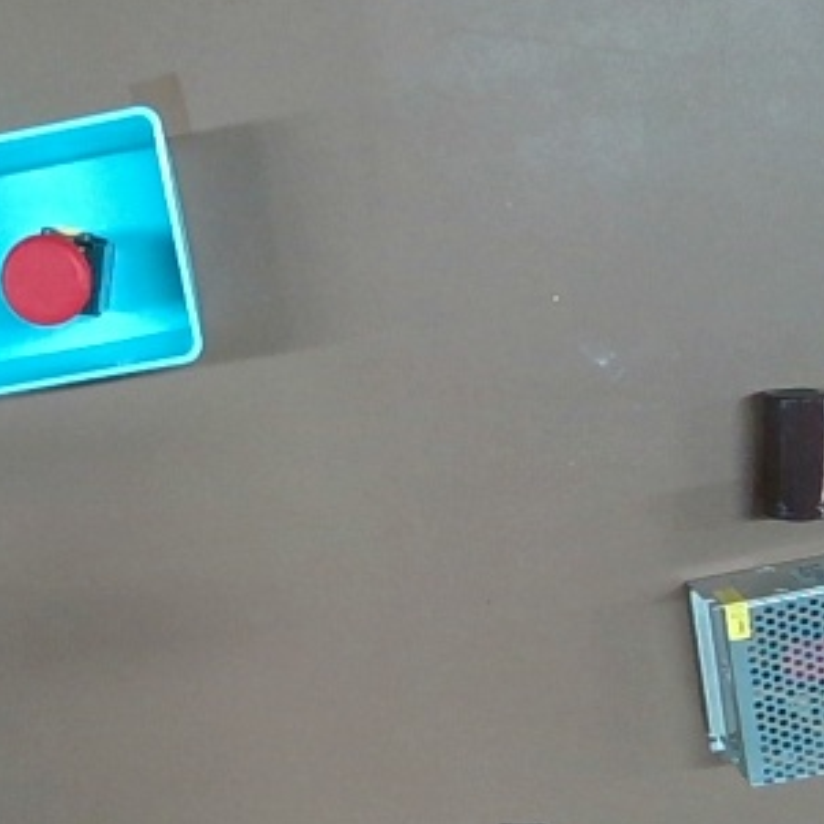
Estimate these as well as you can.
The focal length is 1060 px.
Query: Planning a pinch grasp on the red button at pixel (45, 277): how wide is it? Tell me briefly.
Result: Around 1.5 in across.
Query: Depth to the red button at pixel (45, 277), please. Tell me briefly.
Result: It's 17.6 in away.
